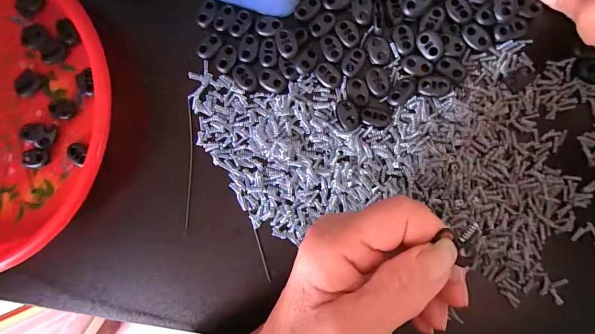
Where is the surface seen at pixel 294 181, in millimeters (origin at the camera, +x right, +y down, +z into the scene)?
(-2, 10, 253)

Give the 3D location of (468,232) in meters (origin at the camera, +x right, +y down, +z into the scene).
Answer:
(0.113, 0.043, 0.234)

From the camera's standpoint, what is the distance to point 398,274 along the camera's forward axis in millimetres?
150

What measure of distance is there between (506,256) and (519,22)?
157 mm

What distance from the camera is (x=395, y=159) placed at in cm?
24.2

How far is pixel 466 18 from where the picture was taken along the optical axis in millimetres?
237

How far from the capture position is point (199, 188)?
0.340 m

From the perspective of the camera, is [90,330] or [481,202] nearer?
[481,202]

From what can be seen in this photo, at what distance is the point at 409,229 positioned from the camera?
6.28 inches

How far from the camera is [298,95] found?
254mm

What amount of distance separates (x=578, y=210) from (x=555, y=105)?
7.0 cm

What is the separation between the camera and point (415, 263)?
153 mm

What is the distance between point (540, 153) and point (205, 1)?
260mm

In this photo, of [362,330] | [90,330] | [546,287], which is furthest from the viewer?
[90,330]

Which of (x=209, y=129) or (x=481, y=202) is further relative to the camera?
(x=209, y=129)

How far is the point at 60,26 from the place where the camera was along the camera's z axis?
0.939 feet

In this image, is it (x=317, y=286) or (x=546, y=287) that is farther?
(x=546, y=287)

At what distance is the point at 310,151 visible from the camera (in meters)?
0.253

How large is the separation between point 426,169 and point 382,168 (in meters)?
0.029

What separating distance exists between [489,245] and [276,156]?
0.155 m

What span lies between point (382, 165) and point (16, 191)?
284 millimetres

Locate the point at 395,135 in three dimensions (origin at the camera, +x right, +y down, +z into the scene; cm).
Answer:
(6.8, -2.2, 24.2)

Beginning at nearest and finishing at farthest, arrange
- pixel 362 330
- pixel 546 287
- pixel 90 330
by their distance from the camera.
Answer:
pixel 362 330 → pixel 546 287 → pixel 90 330
